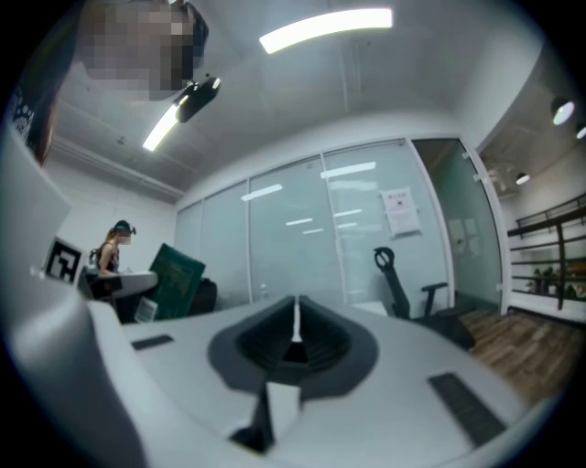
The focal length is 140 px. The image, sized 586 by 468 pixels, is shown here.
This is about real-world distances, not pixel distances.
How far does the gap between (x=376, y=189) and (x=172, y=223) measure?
13.602ft

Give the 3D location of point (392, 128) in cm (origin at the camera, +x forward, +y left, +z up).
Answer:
(130.8, -122.1, 132.0)

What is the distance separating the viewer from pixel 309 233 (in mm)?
1459

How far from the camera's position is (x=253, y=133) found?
2.124m

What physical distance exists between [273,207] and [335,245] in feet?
2.856

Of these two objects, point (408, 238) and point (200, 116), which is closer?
point (408, 238)

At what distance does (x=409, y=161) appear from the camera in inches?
47.20

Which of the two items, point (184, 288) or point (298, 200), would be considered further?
point (298, 200)

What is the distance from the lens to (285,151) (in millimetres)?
1798

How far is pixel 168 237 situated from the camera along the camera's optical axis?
251.1 centimetres

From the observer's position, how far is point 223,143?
240.6cm

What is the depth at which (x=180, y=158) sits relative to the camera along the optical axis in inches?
101.03

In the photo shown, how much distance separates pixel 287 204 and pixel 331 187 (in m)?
0.551

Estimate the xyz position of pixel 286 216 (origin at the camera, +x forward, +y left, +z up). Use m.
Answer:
(1.594, 0.125, 0.177)

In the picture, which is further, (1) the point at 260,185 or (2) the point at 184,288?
(1) the point at 260,185

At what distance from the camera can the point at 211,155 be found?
2.514 metres

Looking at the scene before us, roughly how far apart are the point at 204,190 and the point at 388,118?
3.294 meters

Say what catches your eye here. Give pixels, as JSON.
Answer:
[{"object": "person", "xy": [118, 244]}]
